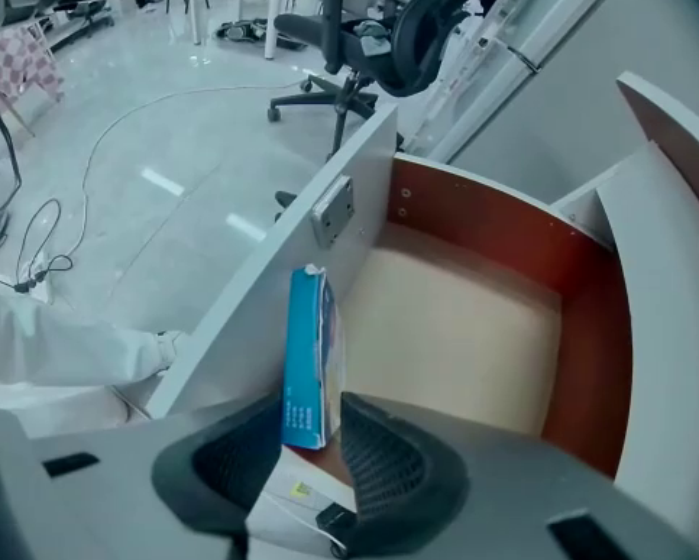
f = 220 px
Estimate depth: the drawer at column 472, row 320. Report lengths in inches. Around 9.2 inches.
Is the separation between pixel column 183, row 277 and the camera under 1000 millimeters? Yep.
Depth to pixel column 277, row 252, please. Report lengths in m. Around 0.105 meters.
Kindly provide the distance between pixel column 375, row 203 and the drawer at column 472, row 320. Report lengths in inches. Around 6.6 inches.
